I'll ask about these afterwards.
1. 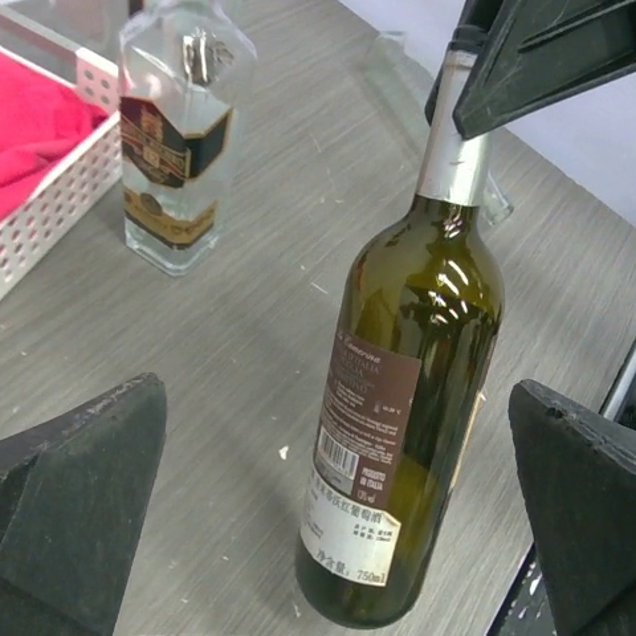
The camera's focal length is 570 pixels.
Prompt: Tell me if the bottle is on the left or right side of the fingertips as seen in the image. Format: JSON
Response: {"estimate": "left"}

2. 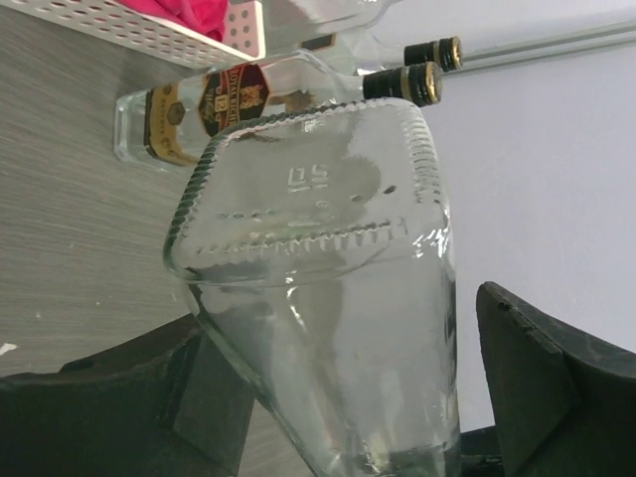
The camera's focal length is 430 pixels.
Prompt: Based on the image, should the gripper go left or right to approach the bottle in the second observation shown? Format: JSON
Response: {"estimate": "left"}

